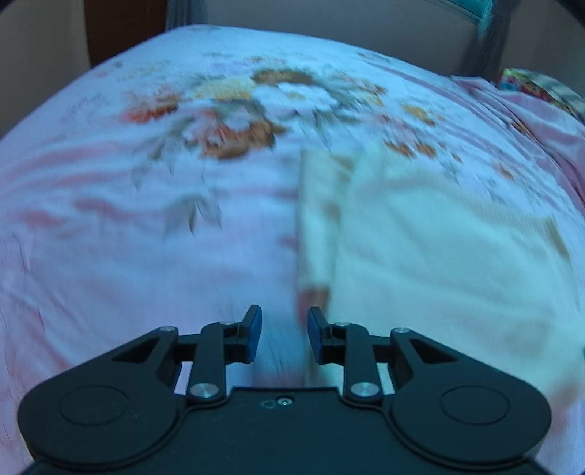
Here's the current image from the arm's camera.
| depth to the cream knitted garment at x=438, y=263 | 20.4 cm |
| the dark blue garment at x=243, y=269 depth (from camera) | Can't see any dark blue garment |
